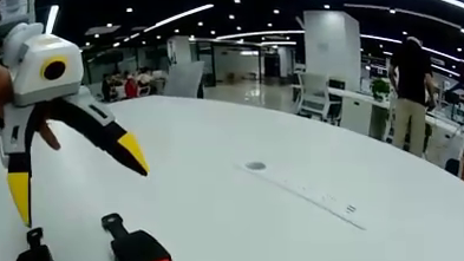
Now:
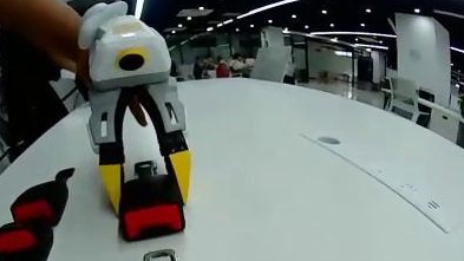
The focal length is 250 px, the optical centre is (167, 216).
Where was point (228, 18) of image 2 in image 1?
[135, 32]
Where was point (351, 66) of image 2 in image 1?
[257, 64]
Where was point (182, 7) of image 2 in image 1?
[90, 26]
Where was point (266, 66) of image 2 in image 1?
[178, 81]
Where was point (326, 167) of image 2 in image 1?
[258, 194]
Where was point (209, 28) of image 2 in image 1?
[116, 44]
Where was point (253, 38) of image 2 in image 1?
[159, 49]
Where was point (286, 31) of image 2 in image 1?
[192, 38]
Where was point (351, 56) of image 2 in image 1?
[257, 54]
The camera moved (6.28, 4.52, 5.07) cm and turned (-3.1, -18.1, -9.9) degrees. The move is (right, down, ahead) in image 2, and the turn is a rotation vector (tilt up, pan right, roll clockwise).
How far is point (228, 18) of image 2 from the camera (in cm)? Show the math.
In image 1: (135, 32)
Lens distortion: too large to triangulate
Depth ≈ 486.8 cm
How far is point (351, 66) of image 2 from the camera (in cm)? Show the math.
In image 1: (257, 64)
Lens distortion: too large to triangulate
Depth ≈ 399.9 cm
